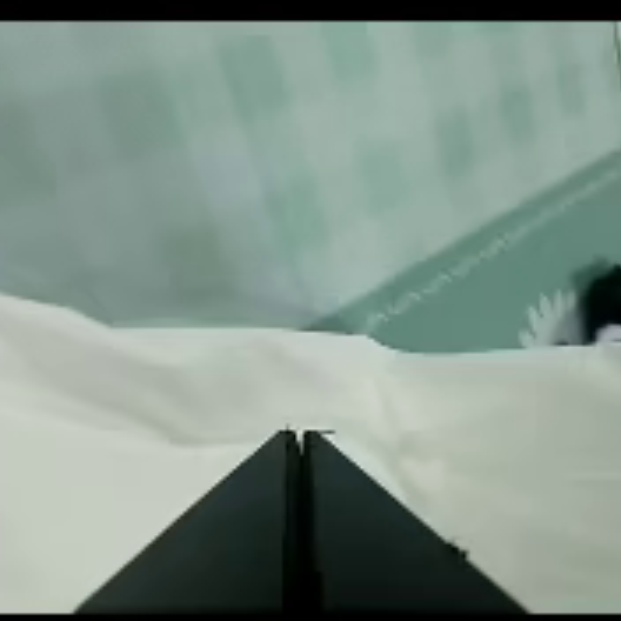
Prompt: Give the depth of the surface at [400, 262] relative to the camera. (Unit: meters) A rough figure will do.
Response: Approximately 0.54 m.

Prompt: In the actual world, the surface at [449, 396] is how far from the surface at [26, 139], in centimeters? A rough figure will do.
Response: Approximately 31 cm.

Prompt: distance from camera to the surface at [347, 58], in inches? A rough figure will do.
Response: Approximately 19 in.

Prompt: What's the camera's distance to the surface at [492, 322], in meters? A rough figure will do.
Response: Approximately 0.61 m.

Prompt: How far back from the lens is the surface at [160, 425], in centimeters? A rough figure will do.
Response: Approximately 42 cm.

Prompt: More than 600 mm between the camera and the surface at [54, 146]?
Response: No.

